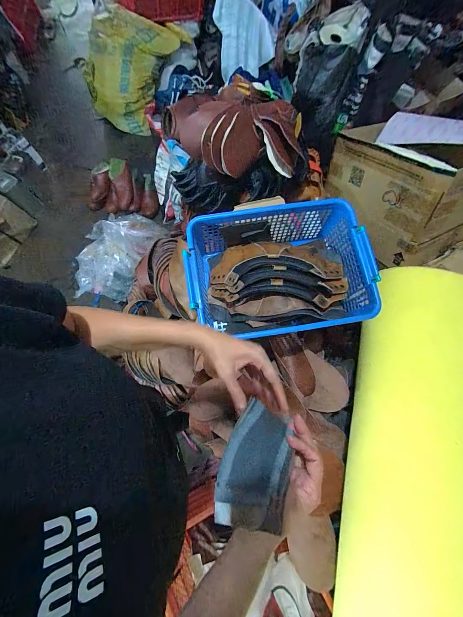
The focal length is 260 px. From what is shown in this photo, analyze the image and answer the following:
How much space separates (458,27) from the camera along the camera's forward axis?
0.959m

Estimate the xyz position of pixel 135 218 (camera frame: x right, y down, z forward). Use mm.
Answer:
(-518, -484, 1402)

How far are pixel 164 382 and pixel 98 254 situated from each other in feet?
2.343

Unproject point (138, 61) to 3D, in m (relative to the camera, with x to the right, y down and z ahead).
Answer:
(-0.513, -1.370, 1.440)

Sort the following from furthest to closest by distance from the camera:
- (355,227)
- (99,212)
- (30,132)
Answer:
(30,132) > (99,212) > (355,227)

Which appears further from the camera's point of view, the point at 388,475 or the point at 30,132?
the point at 30,132

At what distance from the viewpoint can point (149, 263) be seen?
105.8 centimetres

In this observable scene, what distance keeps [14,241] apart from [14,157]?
19.27 inches

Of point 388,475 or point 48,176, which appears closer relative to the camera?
point 388,475

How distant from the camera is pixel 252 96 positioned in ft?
2.884

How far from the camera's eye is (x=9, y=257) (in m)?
1.458

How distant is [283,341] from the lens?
0.740m

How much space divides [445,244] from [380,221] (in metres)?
0.261

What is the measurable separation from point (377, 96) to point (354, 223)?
80.9cm

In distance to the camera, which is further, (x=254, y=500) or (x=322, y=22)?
(x=322, y=22)

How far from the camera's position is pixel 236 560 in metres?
0.287

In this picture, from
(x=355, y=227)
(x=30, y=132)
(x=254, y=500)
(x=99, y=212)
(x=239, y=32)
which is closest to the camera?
(x=254, y=500)

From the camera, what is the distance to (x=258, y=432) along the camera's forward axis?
0.335 m

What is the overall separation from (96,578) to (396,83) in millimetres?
1520

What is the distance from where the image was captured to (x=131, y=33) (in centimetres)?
138.1

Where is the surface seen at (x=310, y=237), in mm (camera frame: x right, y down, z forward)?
(234, -211, 768)

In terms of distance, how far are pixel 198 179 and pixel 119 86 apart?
1.158 meters

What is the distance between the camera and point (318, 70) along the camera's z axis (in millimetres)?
830
